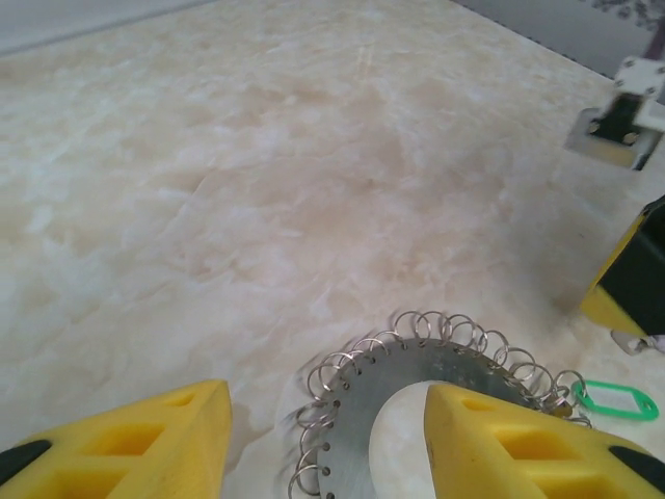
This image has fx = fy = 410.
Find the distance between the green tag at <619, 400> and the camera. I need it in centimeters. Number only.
24.9

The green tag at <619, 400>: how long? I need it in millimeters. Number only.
50

